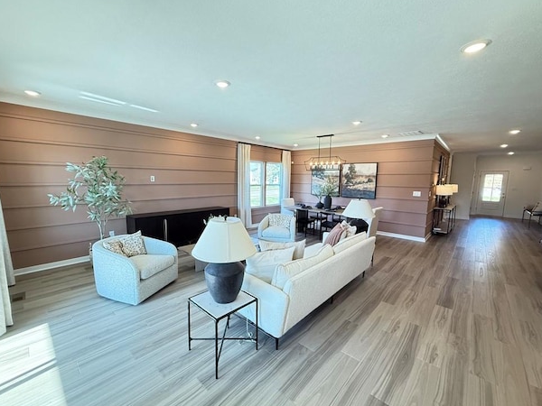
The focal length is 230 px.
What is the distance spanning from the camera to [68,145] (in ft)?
12.7

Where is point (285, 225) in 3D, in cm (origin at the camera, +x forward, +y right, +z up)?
(517, 33, -50)

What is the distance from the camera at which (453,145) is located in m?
7.33

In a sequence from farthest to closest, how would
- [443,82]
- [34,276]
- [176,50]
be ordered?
[34,276] > [443,82] > [176,50]

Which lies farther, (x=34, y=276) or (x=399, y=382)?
(x=34, y=276)

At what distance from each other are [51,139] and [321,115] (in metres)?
4.48

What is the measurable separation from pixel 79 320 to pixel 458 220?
37.8 feet

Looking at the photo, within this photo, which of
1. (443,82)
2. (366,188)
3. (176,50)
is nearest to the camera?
(176,50)

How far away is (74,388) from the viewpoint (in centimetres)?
171

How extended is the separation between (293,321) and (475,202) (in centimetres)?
1236

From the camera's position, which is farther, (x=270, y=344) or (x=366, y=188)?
(x=366, y=188)

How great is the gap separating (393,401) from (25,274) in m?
5.07

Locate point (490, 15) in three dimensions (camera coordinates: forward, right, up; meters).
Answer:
(1.56, 1.46, 1.25)

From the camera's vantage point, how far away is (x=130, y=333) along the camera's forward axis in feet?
7.58

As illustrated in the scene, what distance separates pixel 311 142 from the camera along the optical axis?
708 cm

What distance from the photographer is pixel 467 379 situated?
6.04 ft

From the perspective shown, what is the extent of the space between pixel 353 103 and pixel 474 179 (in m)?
10.6

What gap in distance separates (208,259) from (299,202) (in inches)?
267

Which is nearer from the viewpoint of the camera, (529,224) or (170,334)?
(170,334)

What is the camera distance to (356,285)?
344cm

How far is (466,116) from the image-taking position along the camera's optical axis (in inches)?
156

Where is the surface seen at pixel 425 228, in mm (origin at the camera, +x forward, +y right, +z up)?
(5958, 4006, -672)

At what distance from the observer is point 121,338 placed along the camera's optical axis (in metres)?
2.23
